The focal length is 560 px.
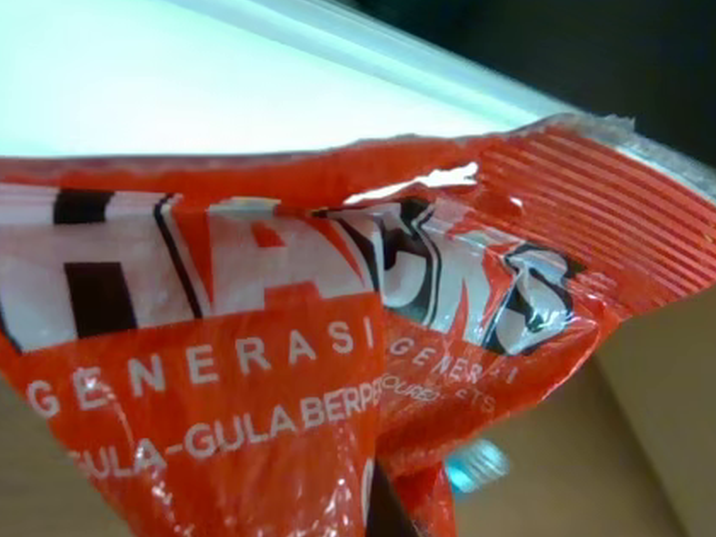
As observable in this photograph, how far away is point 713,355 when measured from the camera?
1.045m

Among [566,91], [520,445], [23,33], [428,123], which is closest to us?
[23,33]

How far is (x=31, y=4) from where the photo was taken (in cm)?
39.9

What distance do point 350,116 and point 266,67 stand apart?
0.108 m

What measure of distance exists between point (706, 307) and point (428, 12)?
31.04 inches

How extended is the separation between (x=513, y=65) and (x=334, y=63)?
314 mm

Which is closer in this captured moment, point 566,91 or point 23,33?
point 23,33

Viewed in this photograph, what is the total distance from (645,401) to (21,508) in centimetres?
108.9

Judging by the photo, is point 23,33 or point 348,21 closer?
point 23,33

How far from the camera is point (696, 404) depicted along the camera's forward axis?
3.458 feet

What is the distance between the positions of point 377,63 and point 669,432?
0.939 metres

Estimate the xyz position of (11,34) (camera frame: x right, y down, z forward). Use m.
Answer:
(-0.268, -0.181, 0.411)

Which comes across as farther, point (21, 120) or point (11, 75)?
point (21, 120)

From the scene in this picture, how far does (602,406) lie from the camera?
1.116m

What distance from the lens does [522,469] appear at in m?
0.882

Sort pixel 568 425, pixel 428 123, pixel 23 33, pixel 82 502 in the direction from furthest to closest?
pixel 568 425 → pixel 428 123 → pixel 82 502 → pixel 23 33

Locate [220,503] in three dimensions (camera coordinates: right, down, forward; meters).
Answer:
(-0.016, 0.027, 0.062)

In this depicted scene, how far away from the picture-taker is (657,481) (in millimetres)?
1069

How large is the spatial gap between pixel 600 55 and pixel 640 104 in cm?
13.1

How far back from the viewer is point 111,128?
0.504m

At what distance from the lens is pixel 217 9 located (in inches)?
17.55

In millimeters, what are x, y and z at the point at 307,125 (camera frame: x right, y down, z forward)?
(-52, -146, 568)

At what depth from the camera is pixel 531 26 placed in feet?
2.293
